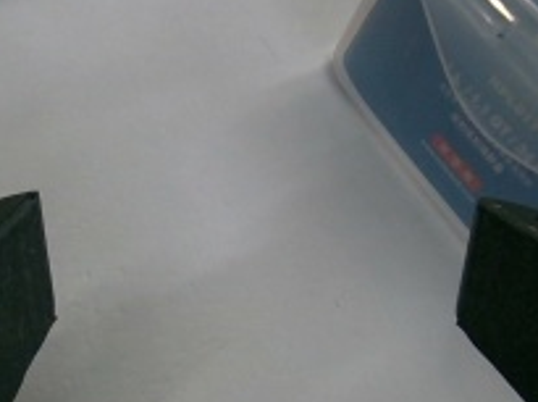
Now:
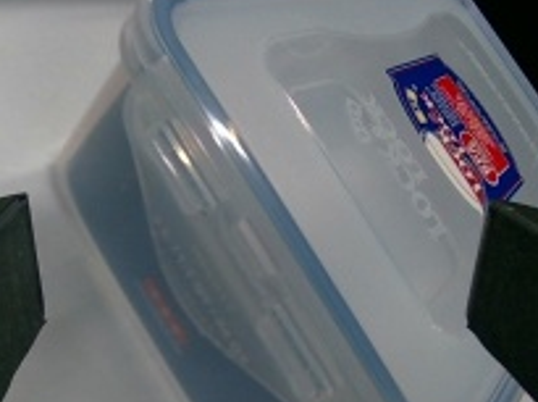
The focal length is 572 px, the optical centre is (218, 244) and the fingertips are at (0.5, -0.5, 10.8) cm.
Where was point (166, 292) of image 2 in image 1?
[458, 141]
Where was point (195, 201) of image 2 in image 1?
[492, 25]
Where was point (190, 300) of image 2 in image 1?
[488, 136]
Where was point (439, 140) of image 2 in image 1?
out of view
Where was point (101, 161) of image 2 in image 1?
[382, 36]
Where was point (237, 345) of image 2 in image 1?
out of view
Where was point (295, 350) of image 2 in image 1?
out of view
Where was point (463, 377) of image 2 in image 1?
out of view
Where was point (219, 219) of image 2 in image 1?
[519, 34]
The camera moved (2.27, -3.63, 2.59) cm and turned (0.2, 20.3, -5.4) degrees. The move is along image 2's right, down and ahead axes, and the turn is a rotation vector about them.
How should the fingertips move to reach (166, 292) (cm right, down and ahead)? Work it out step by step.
In image 1: (458, 141)
Lens distortion: small
Corrected for the turn = (458, 141) rotated by (-0.2, -20.3, 5.4) degrees = (250, 163)
Shift in y = 163 − 292 = -129 px
Pixels from centre = 163 − 244 = -81 px
Depth = (focal length × move down − pixels from centre × move ahead) / shift = (572 × (-3.63) − (-81) × 2.59) / (-129) = (-2076.36 − (-209.79)) / (-129) = -1866.57 / (-129) = 14.5 cm
Right of the camera = (x − centre x) × depth / focal length = (166 − 218) × 14.5 / 572 = -1.3 cm
Down from the camera = (y − centre y) × depth / focal length = (292 − 244) × 14.5 / 572 = 1.2 cm
From the fingertips = (right, down, depth) − fingertips = (-1.3, 1.2, 14.5) − (0.5, -0.5, 10.8) = (-1.8, 1.7, 3.7) cm
Would closing now pinch that exact spot? no
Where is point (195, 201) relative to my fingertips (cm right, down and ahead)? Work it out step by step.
In image 1: (492, 25)
Lens distortion: small
Corrected for the turn = (492, 25) rotated by (-0.2, -20.3, 5.4) degrees = (288, 64)
Shift in y = 64 − 201 = -137 px
Pixels from centre = 64 − 244 = -180 px
Depth = (focal length × move down − pixels from centre × move ahead) / shift = (572 × (-3.63) − (-180) × 2.59) / (-137) = (-2076.36 − (-466.2)) / (-137) = -1610.16 / (-137) = 11.8 cm
Right of the camera = (x − centre x) × depth / focal length = (195 − 218) × 11.8 / 572 = -0.5 cm
Down from the camera = (y − centre y) × depth / focal length = (201 − 244) × 11.8 / 572 = -0.9 cm
From the fingertips = (right, down, depth) − fingertips = (-0.5, -0.9, 11.8) − (0.5, -0.5, 10.8) = (-1.0, -0.4, 1.0) cm
Would closing now pinch that exact spot? maybe
